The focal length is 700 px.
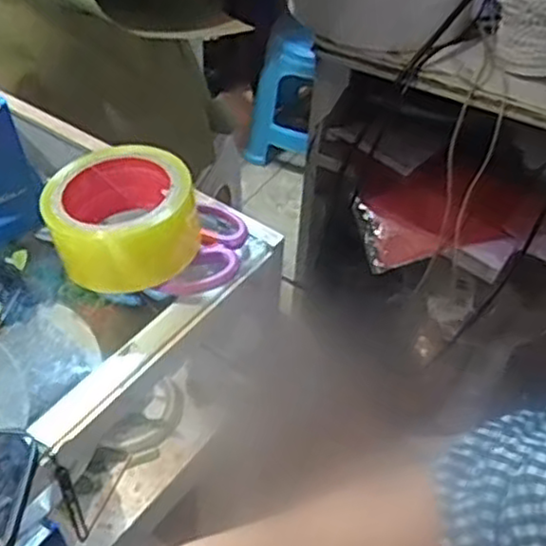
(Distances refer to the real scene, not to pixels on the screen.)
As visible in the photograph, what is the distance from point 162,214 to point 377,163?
0.53m

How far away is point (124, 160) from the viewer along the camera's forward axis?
19.94 inches

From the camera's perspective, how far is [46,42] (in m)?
0.73

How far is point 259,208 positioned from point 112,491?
4.153 feet

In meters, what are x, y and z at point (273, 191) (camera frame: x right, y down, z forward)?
(0.002, -0.211, 1.821)

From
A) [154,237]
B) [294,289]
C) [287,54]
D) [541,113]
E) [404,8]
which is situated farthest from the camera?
[287,54]

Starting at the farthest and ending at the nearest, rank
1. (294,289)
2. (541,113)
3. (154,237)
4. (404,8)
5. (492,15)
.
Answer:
(294,289) → (404,8) → (492,15) → (541,113) → (154,237)

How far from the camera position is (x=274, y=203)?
1.77 m

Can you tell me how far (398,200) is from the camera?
90.2 centimetres

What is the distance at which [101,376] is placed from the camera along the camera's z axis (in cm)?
44.1

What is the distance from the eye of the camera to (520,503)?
0.32 metres

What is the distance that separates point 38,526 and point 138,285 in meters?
0.17

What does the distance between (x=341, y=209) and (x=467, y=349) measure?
28.1 cm

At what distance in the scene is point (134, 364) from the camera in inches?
17.61

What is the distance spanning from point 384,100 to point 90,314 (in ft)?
1.87

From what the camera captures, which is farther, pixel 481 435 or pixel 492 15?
pixel 492 15

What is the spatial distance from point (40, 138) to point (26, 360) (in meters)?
0.24

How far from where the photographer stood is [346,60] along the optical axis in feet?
2.79

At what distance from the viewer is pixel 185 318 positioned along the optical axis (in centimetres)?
48.7

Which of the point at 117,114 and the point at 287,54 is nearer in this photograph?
the point at 117,114

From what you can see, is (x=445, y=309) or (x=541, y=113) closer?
(x=541, y=113)

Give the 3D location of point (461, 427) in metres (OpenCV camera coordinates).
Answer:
(0.284, 0.234, 1.055)

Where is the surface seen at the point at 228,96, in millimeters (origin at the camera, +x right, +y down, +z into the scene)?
(-152, -599, 2393)
